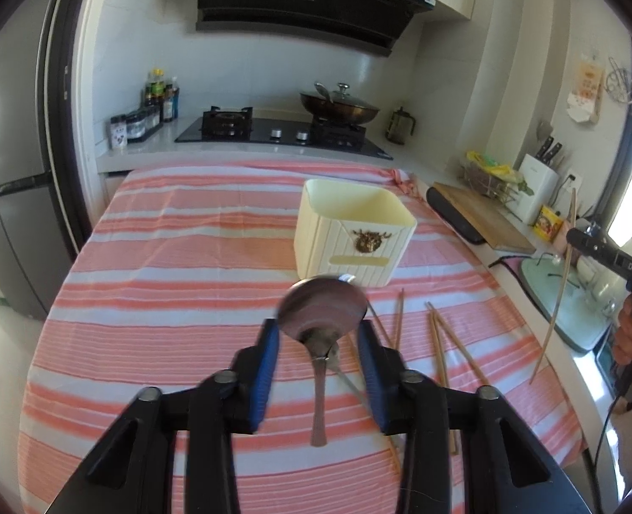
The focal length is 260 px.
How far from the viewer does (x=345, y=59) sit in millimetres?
992

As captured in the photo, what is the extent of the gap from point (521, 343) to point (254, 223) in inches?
22.86

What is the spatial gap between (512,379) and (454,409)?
0.406m

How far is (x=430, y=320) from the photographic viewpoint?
1.278 feet

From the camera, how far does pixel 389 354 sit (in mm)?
93

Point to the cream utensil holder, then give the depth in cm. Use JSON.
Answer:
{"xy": [353, 230], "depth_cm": 34.1}

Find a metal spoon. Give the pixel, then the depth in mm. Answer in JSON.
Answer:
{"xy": [323, 311], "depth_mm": 117}

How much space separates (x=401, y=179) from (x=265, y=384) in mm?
816

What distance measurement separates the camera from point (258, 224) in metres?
0.501

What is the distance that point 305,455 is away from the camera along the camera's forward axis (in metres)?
0.211

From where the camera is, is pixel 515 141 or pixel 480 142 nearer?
pixel 515 141

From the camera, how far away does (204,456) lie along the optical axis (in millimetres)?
46

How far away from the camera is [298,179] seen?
683 millimetres

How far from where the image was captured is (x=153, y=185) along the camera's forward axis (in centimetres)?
55.5

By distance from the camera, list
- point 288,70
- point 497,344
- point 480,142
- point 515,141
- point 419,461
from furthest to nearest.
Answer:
point 288,70, point 480,142, point 515,141, point 497,344, point 419,461

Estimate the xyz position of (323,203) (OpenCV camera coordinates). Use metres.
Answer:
(0.012, -0.090, 0.435)

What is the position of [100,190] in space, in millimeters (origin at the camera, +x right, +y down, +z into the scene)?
(-668, -209, 586)

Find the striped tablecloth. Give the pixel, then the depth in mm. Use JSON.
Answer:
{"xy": [171, 302], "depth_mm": 322}

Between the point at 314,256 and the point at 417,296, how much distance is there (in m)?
0.201

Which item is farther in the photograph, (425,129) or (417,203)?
(425,129)
